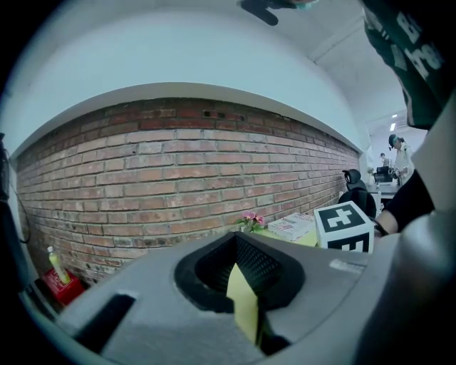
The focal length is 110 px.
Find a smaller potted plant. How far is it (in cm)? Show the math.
Location: (252, 222)
Edges: (237, 220), (264, 222)
Size in pixels = √((264 − 237)² + (222 − 220)²) = 27 px
Actual size ≈ 10.8 cm
Depth = focal length × actual size / size in pixels = 110 × 10.8 / 27 = 44.0 cm
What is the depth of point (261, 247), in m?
0.073
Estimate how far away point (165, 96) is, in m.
0.371
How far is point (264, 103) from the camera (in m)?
0.487
